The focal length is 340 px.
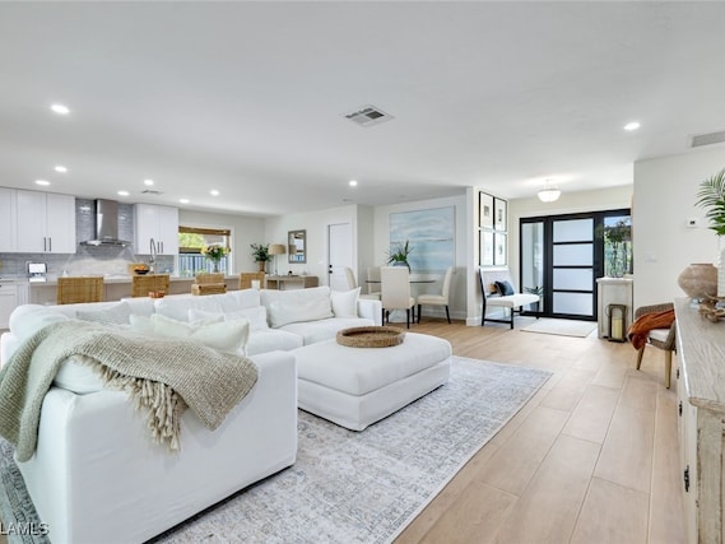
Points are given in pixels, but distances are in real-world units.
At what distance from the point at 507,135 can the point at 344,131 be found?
1.65 metres

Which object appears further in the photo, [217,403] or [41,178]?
[41,178]

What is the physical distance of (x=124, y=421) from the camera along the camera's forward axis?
1.25 metres

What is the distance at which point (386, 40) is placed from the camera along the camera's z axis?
77.0 inches

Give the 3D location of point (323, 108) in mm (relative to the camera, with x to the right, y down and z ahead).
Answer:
(-322, -1349, 2840)

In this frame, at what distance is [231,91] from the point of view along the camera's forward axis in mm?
2547

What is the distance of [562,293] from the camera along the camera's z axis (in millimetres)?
6420

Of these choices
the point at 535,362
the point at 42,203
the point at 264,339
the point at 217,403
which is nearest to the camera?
the point at 217,403

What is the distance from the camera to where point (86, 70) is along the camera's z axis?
7.48 feet

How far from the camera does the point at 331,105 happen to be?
2.77m

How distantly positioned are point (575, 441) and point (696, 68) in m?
2.56

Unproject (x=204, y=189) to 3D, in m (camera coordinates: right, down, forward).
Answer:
(-2.67, -1.41, 5.86)

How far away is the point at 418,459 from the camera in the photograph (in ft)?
6.20

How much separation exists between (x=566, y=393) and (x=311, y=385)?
2.10 metres

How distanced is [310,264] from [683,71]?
24.2ft

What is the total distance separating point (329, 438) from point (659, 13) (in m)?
2.95

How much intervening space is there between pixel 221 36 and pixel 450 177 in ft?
12.9

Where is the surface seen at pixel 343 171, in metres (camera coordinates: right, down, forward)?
(-0.26, -1.42, 4.84)

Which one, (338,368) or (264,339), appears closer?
(338,368)

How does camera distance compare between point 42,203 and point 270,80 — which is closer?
point 270,80

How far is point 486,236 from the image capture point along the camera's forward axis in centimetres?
618

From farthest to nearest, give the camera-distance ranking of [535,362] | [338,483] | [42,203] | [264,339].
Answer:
[42,203] > [535,362] > [264,339] > [338,483]

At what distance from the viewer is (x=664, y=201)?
4102mm
